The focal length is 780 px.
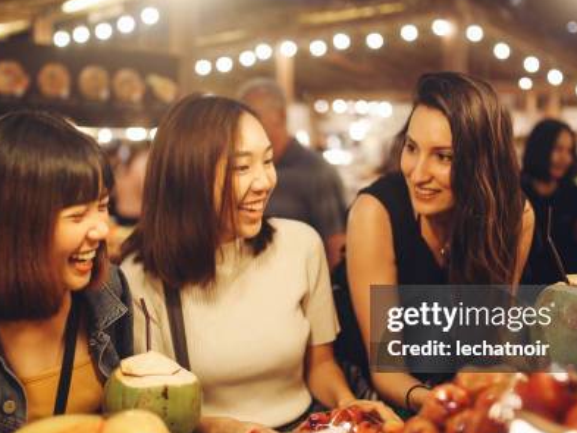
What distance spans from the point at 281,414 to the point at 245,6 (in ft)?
29.2

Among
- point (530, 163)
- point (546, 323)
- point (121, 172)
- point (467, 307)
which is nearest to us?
point (546, 323)

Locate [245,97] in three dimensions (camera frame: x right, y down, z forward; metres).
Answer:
(-0.26, -0.72, 4.73)

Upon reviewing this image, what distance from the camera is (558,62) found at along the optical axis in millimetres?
11362

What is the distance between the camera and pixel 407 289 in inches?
94.7

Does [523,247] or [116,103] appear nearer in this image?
[523,247]

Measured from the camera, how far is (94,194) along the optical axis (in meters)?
1.76

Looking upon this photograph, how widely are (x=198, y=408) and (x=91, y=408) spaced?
1.39ft

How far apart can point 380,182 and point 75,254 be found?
3.59 ft

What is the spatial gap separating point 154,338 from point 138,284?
0.17 m

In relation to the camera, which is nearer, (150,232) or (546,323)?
(546,323)

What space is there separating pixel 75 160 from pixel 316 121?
615 inches

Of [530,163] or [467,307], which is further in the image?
[530,163]

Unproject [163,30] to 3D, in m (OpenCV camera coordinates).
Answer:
(-1.61, -2.40, 10.06)

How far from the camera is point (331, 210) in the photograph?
15.5 ft

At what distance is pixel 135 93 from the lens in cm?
600

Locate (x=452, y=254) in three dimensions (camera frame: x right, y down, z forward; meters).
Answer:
(0.52, 0.12, 2.44)

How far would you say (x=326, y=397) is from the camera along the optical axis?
2.33 m

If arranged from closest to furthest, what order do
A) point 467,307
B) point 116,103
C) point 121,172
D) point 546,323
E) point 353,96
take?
1. point 546,323
2. point 467,307
3. point 116,103
4. point 121,172
5. point 353,96

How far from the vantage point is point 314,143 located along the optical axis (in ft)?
51.2

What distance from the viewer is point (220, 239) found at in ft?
7.58

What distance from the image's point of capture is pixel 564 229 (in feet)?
14.0

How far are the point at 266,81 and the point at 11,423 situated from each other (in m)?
3.30
